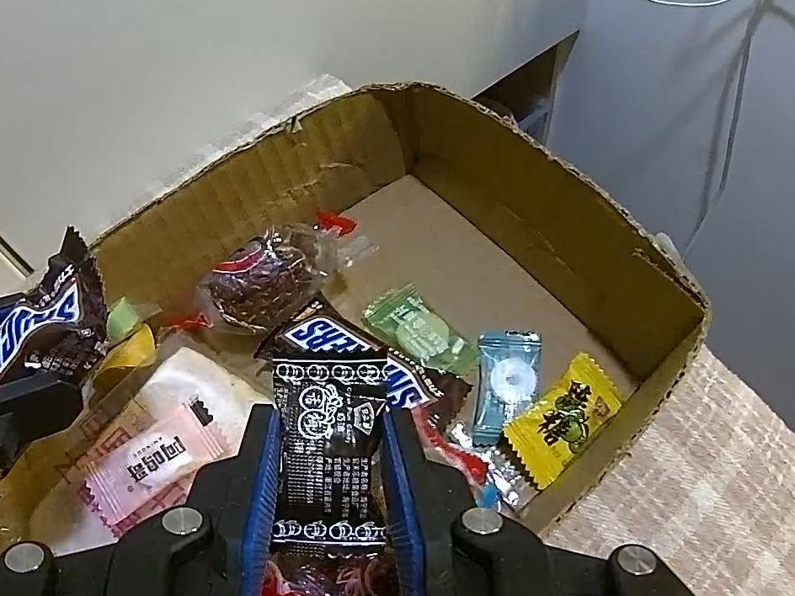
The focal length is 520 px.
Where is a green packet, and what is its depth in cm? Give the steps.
Location: (418, 332)
Endpoints: (380, 296), (466, 377)
Size in the image = √((466 − 380)² + (377 − 296)²) = 118 px
Actual size ≈ 4.8 cm
Depth = focal length × actual size / size in the image = 520 × 4.8 / 118 = 21.2 cm
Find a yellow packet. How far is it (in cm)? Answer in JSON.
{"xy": [560, 421], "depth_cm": 16.9}
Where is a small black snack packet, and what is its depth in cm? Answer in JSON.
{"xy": [328, 458], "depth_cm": 11.8}
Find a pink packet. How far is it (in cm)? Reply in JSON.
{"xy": [152, 458], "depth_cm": 15.1}
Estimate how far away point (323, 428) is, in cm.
12.0
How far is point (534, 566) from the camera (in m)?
0.065
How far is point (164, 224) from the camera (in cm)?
20.1
